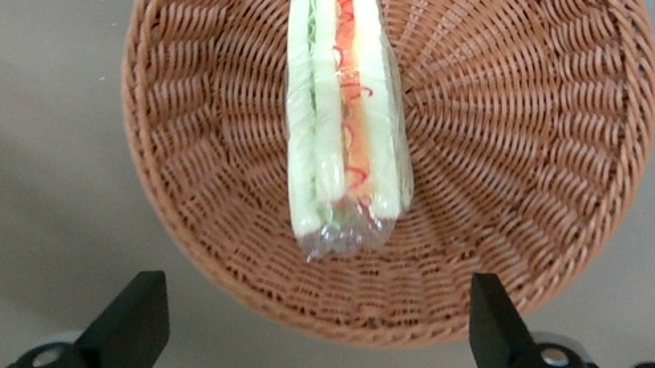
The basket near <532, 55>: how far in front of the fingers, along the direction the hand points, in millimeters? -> approx. 156 millimeters
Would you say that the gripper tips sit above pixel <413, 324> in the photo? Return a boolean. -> true
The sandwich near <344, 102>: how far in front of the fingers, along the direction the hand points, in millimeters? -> approx. 83 millimeters
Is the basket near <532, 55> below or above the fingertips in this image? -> above
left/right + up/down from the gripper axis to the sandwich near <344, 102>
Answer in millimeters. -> right 5 millimeters, up 45 millimeters
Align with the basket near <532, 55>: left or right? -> right
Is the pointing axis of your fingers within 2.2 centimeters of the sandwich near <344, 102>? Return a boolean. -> false
